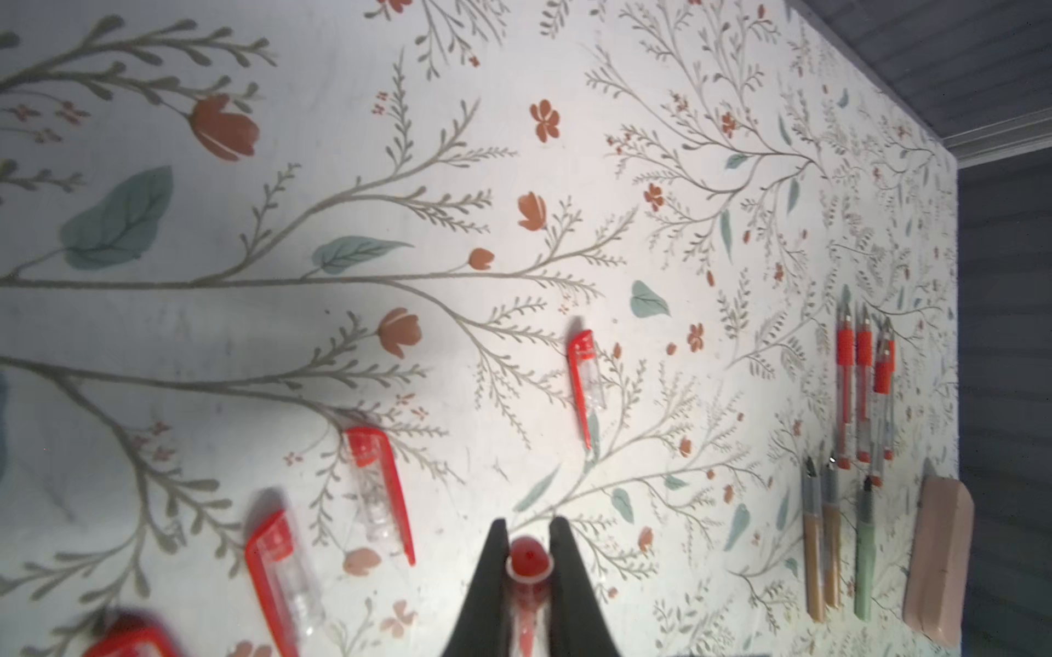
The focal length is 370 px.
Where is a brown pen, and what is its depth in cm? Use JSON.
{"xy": [812, 494], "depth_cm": 28.6}
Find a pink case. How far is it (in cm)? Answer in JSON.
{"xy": [933, 607], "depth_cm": 39.1}
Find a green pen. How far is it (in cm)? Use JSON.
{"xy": [867, 541], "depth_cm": 33.8}
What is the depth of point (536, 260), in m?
0.162
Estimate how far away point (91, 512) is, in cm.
9.3
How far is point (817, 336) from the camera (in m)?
0.302
